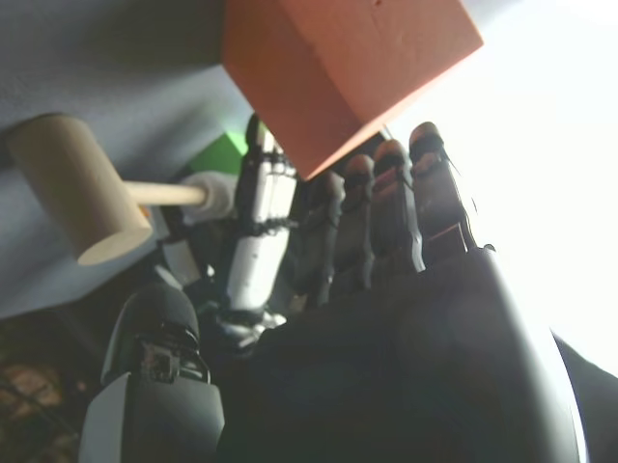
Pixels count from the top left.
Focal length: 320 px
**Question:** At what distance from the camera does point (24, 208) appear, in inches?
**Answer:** 9.0 inches

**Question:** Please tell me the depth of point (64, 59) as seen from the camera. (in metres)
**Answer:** 0.142 metres

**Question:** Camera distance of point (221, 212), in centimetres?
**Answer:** 30.8 centimetres

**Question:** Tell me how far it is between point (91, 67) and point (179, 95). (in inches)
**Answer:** 3.2 inches

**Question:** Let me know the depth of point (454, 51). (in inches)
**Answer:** 6.8 inches

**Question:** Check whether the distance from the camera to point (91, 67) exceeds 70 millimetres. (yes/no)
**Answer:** yes

